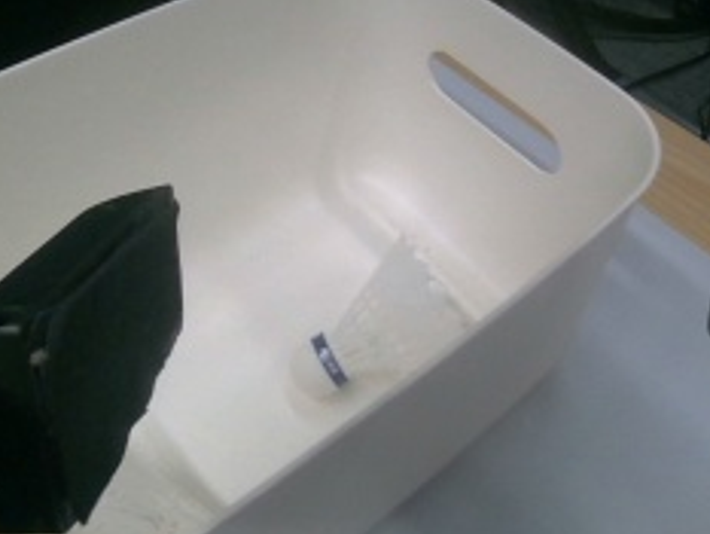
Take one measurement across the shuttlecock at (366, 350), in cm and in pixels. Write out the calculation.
True span ≈ 8.4 cm
Endpoints: (322, 395), (436, 281)
Span in pixels = √((436 − 322)² + (395 − 281)²) = 161 px
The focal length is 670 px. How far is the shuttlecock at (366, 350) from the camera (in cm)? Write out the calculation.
Distance = focal length × true span / span in pixels = 670 × 8.4 / 161 = 35.0 cm
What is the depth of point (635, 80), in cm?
142.9
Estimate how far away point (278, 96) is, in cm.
33.5
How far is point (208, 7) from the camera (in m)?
0.280
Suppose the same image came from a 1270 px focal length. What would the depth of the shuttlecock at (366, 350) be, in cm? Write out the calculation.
Distance = focal length × true span / span in pixels = 1270 × 8.4 / 161 = 66.3 cm
